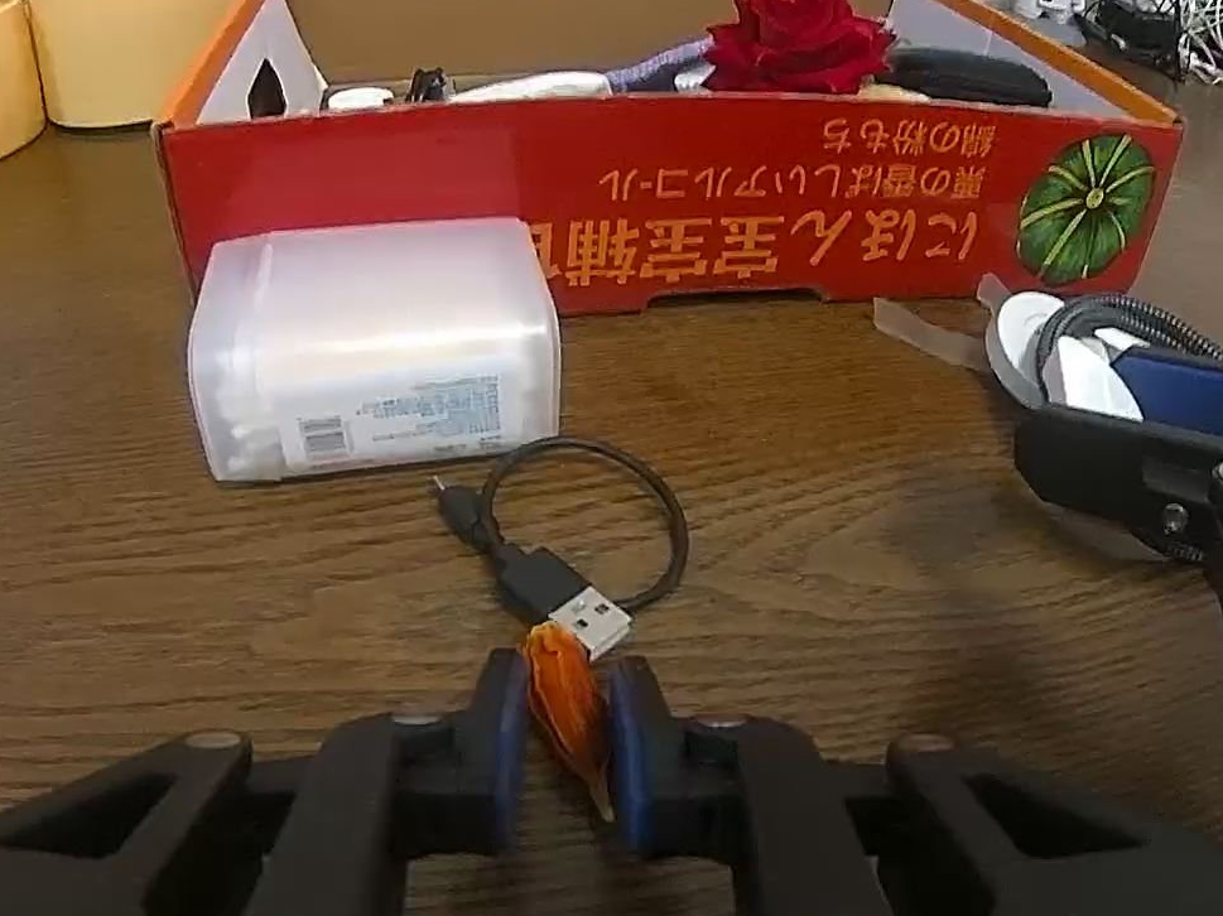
Is the red rose at <798, 38>'s pixel x-coordinate greater than half the image width?
yes

Is the left half of the image free of the frosted white plastic box at <372, 353>?
no

